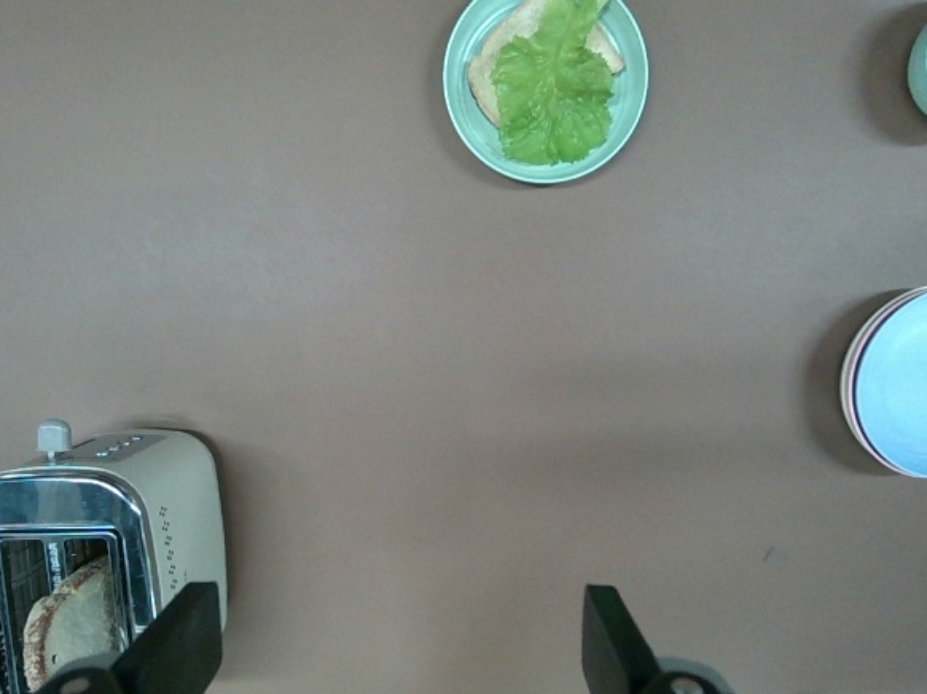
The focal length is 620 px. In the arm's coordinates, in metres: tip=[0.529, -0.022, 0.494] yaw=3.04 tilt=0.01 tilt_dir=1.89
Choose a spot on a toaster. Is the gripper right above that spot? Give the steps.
Toaster: at (93, 559)
Where the gripper would land: (428, 401)
Offset right in the picture: about -0.278 m
Offset up in the picture: about -0.109 m
Picture right, in the arm's axes = (cos(yaw), sin(yaw)) = (cos(3.04), sin(3.04)) = (-0.995, 0.101)
Picture up, in the arm's axes = (-sin(yaw), cos(yaw)) = (-0.101, -0.995)
Move = offset right * picture right + offset up * picture up = -0.278 * (-0.995, 0.101) + (-0.109) * (-0.101, -0.995) = (0.288, 0.080) m
Goal = tip + move = (0.529, -0.022) + (0.288, 0.080) = (0.817, 0.058) m
Length of the move = sqrt(0.288^2 + 0.080^2) = 0.299 m
Lined up (within 0.02 m)? 0.299 >= 0.02, so no
